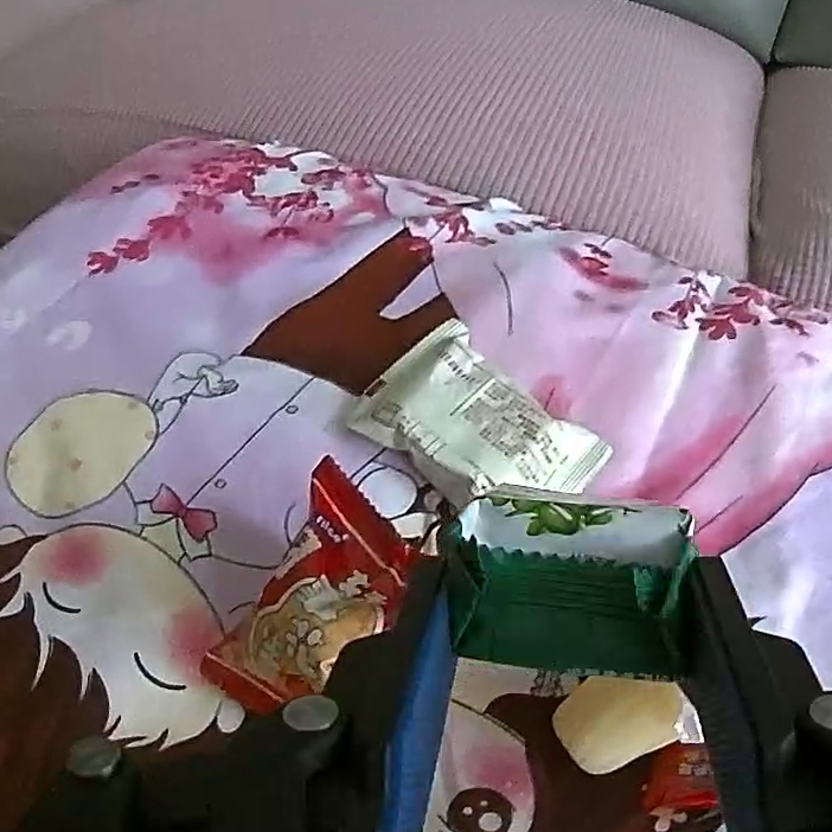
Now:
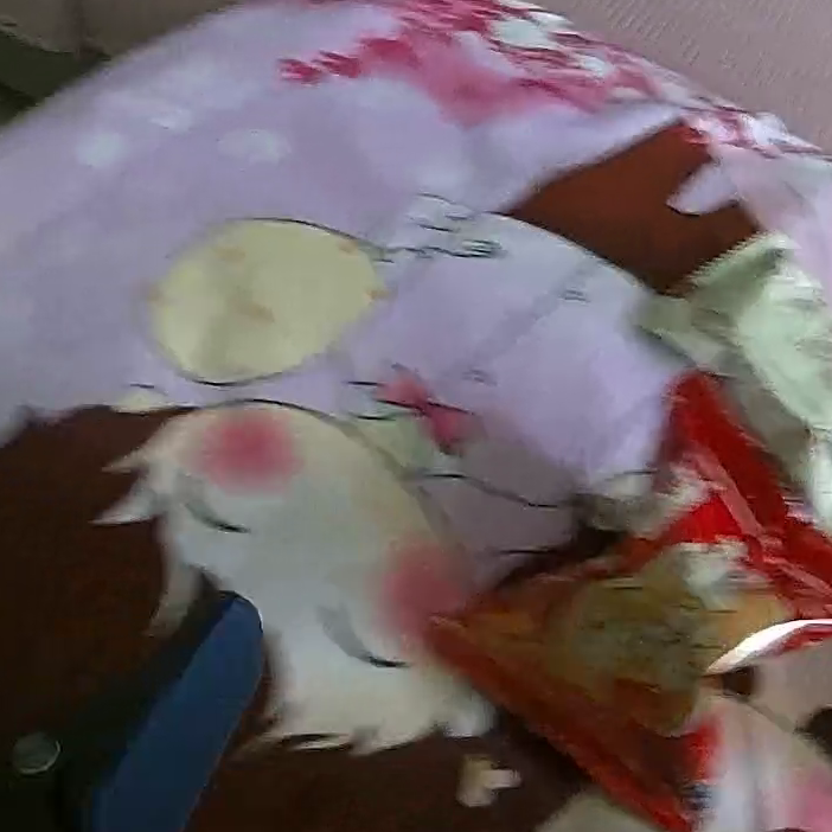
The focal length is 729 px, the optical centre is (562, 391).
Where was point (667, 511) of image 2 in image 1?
[294, 559]
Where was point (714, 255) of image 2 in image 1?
[403, 352]
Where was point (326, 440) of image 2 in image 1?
[124, 544]
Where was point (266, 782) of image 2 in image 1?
hidden
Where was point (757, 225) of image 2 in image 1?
[450, 315]
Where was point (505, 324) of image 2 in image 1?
[239, 441]
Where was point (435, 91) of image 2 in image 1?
[201, 257]
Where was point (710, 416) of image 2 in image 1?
[338, 488]
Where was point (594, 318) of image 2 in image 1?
[303, 425]
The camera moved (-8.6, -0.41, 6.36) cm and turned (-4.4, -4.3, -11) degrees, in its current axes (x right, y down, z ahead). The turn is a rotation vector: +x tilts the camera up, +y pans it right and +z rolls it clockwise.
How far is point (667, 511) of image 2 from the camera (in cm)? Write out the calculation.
In image 1: (294, 559)
Lens distortion: too large to triangulate
Depth by eye ~ 13.5 cm
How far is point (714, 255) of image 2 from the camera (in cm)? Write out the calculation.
In image 1: (403, 352)
Lens distortion: small
With the camera's turn undone = (403, 352) rotated by (4.4, 4.3, 11) degrees = (474, 272)
Disparity in x = 474 - 714 = -240 px
Pixels from centre = 474 - 562 = -88 px
Depth = (focal length * move right - pixels from centre * move ahead) / disparity = (729 * (-8.6) - (-88) * 6.36) / (-240) = (-6269.4 - (-559.68)) / (-240) = -5709.72 / (-240) = 23.8 cm
